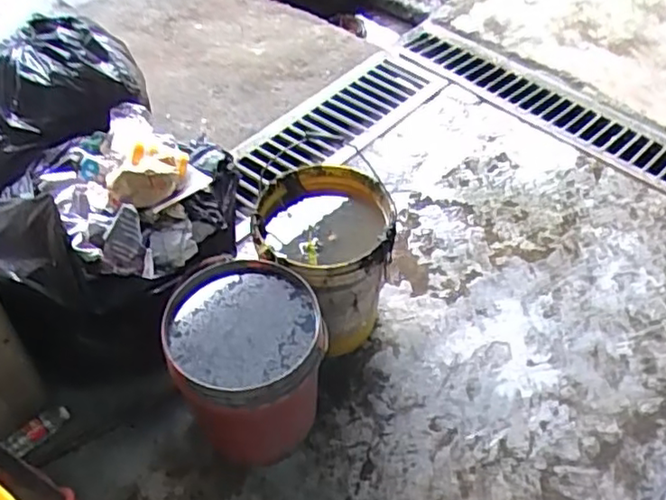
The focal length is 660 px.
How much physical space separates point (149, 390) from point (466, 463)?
764 millimetres

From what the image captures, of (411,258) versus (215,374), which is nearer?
(215,374)

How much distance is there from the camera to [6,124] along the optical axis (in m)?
1.783

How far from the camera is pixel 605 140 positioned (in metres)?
2.356

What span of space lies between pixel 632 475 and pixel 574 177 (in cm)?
104.6

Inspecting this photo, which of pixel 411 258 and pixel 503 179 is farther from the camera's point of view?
pixel 503 179

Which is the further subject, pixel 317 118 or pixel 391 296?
pixel 317 118

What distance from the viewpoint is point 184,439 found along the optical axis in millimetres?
1541

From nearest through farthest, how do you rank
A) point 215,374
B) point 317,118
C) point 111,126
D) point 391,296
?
point 215,374 < point 111,126 < point 391,296 < point 317,118

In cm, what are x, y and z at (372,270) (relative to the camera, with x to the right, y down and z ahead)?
(8.6, 4.4, 143.5)

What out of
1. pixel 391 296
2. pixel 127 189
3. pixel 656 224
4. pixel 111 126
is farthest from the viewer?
pixel 656 224

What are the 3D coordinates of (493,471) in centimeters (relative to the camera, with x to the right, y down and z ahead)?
(36.1, 49.9, 148.1)

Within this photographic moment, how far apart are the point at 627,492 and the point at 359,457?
1.935 feet

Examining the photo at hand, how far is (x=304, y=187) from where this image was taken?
162.9 cm

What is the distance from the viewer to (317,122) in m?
2.519

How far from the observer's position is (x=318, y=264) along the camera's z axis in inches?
56.05

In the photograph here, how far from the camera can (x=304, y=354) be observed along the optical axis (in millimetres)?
1262

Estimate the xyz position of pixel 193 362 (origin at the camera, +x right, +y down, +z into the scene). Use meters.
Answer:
(-0.265, 0.214, 1.252)

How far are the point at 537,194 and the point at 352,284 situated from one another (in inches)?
38.06

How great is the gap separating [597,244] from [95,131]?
1.454 m

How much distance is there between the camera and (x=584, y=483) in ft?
4.791

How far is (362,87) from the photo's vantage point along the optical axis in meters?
2.647

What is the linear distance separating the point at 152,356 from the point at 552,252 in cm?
118.6
